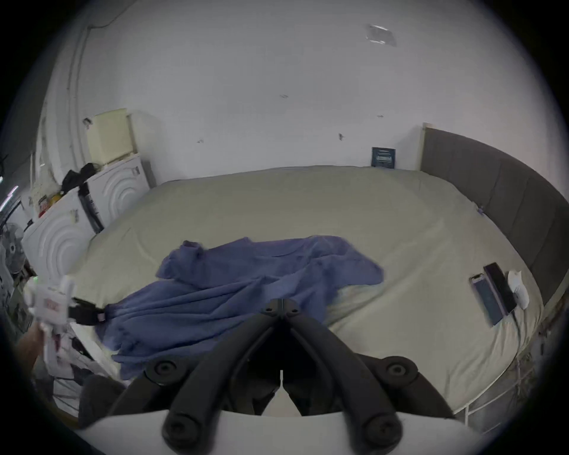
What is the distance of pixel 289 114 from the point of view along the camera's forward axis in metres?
0.891

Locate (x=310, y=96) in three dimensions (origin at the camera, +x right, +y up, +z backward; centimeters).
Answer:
(15.4, 79.6, -81.1)

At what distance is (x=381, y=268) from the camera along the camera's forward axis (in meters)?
0.310

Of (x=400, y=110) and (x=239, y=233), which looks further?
(x=400, y=110)

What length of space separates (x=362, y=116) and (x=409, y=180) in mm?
498

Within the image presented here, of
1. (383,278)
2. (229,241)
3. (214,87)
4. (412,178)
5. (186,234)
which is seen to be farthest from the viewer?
(214,87)

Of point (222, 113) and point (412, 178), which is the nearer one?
point (412, 178)

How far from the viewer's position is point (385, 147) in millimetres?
910

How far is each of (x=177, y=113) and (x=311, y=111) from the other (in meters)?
0.996

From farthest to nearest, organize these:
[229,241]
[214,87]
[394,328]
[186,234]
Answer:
[214,87], [186,234], [229,241], [394,328]

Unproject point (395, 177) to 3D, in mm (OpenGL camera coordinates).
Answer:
(581, 265, -735)

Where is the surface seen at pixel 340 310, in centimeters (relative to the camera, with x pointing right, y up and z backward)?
(9.6, -14.1, -25.4)

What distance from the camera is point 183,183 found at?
1.055m

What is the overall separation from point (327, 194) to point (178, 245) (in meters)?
0.543

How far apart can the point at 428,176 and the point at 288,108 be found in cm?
93.4

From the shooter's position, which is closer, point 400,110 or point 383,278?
point 383,278

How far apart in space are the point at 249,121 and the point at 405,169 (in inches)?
44.31

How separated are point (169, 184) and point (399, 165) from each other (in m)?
1.722

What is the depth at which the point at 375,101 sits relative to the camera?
2.475 ft

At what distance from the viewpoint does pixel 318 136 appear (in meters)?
0.948

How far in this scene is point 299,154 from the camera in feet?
3.380

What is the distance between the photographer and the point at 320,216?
0.489 m

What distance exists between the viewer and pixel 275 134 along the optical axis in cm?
97.5
